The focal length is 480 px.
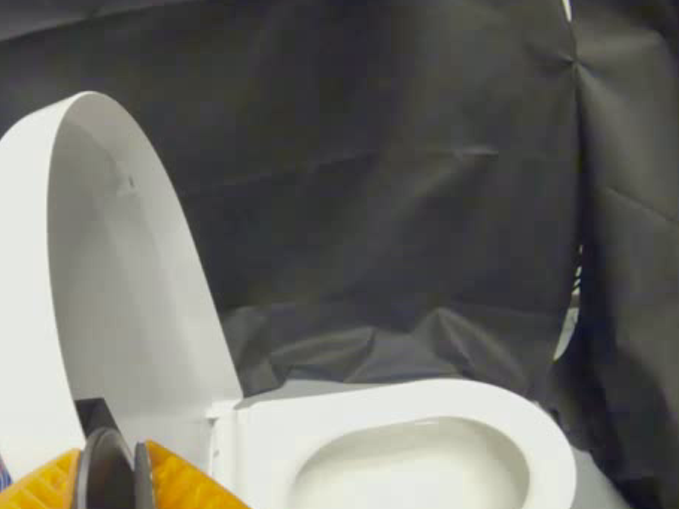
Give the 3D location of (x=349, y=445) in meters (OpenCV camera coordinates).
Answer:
(0.031, 0.248, 0.527)

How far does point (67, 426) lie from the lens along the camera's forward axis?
0.117m

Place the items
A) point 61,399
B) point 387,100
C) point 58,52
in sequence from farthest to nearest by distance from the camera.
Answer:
point 387,100, point 58,52, point 61,399

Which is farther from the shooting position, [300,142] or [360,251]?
[360,251]

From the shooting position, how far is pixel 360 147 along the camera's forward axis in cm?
107.1

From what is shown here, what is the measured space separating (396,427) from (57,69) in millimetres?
859

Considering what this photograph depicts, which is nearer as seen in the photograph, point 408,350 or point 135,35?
point 135,35

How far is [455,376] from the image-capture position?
1.259m

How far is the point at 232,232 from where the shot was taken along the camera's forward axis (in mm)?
1051

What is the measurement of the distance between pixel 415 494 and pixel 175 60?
896 mm

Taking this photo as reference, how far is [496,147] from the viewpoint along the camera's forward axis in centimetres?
110.1

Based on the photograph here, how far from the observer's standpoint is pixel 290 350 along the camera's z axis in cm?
128.7

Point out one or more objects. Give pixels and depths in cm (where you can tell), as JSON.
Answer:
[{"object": "raised toilet lid", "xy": [106, 270]}, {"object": "open bowl", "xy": [409, 482], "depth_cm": 54.9}]

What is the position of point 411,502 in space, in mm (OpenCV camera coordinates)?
(129, 341, 534)

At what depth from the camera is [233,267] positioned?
110.6 centimetres

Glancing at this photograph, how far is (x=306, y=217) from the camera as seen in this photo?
1108 millimetres

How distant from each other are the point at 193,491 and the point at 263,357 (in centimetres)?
120.7

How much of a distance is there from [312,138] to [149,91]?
14.14 inches
